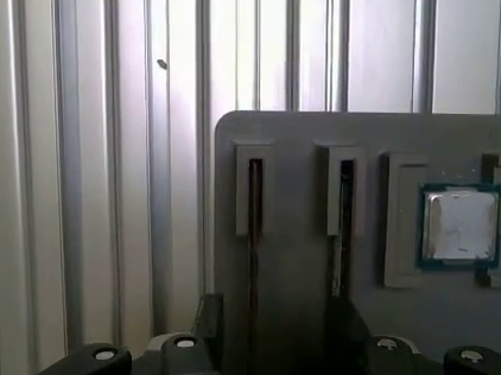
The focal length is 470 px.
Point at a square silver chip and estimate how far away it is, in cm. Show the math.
Position in the image: (461, 216)
Endpoints: (460, 188), (460, 262)
Apparent size = 262 - 188 = 74 px
Physical size ≈ 3.2 cm
Depth = focal length · physical size / apparent size = 470 · 3.2 / 74 = 20.3 cm
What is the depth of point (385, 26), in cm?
20.7
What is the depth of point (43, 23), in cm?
20.3
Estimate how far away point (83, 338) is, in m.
0.218
